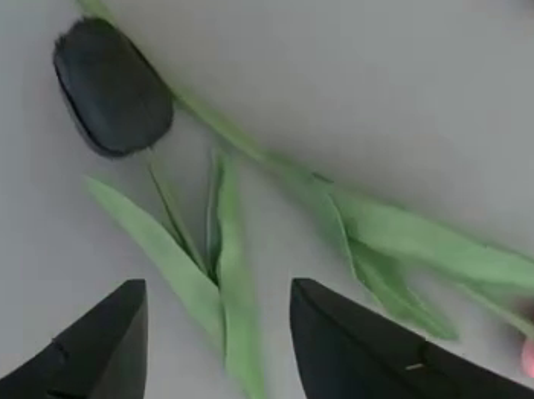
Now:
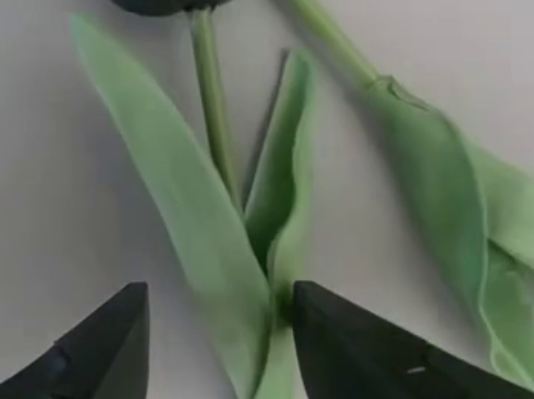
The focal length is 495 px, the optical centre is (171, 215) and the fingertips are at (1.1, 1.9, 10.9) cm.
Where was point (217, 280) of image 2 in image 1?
[193, 295]
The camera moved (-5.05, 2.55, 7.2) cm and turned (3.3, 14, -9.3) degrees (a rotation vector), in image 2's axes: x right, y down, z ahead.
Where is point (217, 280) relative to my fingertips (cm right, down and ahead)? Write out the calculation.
In image 1: (193, 295)
Lens distortion: small
Corrected for the turn = (193, 295) rotated by (-3.3, -14, 9.3) degrees = (55, 319)
Disparity in x = 55 - 217 = -162 px
Pixels from centre = 55 - 171 = -116 px
Depth = (focal length * move right - pixels from centre * move ahead) / disparity = (495 * (-5.05) - (-116) * 7.2) / (-162) = (-2499.75 - (-835.2)) / (-162) = -1664.55 / (-162) = 10.3 cm
Right of the camera = (x - centre x) * depth / focal length = (217 - 171) * 10.3 / 495 = 1.0 cm
Down from the camera = (y - centre y) * depth / focal length = (280 - 215) * 10.3 / 495 = 1.4 cm
Offset = (right, down, depth) - fingertips = (1.0, 1.4, 10.3) - (1.1, 1.9, 10.9) = (-0.1, -0.5, -0.6) cm
Between the fingers? yes
